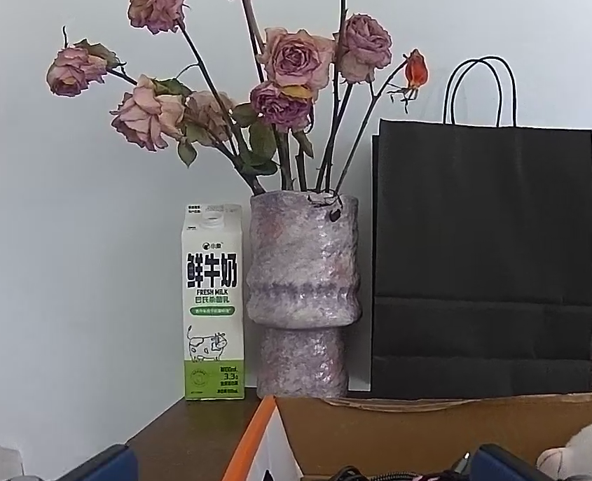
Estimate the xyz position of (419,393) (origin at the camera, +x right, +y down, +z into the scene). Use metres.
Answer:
(0.136, 0.165, 0.545)

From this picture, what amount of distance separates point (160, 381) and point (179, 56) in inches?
18.41

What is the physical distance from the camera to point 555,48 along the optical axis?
638mm

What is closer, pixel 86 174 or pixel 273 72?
pixel 273 72

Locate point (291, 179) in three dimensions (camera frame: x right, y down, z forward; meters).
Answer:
(-0.005, -0.067, 0.569)

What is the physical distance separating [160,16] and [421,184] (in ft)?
1.12

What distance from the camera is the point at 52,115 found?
2.439 ft

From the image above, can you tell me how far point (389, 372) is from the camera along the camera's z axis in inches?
21.70

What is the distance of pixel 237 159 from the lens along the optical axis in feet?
1.89

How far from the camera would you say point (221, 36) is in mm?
705

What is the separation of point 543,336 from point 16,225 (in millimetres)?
763

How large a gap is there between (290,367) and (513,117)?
43.2cm

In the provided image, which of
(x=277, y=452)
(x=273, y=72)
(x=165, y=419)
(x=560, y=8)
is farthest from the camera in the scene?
(x=560, y=8)

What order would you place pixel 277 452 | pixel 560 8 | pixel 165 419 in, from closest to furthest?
pixel 277 452, pixel 165 419, pixel 560 8

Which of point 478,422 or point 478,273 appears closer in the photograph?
point 478,422

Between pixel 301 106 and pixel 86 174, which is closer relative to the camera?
pixel 301 106

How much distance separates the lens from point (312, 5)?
27.04 inches

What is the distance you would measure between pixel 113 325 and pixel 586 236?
634 mm

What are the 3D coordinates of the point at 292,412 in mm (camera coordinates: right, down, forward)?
(-3, 125, 366)

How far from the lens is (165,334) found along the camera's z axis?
71.0 centimetres

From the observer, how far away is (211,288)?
0.60m

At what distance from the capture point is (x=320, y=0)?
2.249ft

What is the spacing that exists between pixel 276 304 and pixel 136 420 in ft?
1.05
